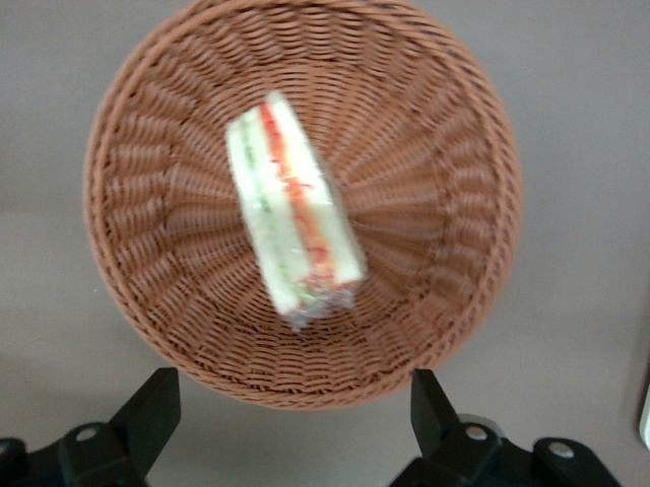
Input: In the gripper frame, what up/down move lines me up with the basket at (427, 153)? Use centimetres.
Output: up by 10.0
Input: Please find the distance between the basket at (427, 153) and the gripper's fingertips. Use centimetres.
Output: 19.8
